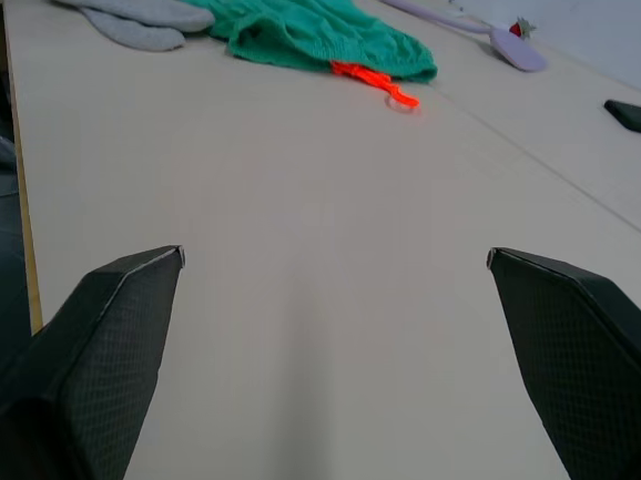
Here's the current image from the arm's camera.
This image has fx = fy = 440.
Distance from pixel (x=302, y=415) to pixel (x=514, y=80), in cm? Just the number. 52.0
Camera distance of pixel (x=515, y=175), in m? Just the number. 0.331
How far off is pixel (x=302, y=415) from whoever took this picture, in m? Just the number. 0.154
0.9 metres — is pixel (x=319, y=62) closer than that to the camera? yes
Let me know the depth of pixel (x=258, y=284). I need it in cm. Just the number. 19.8
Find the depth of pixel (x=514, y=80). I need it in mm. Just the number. 533
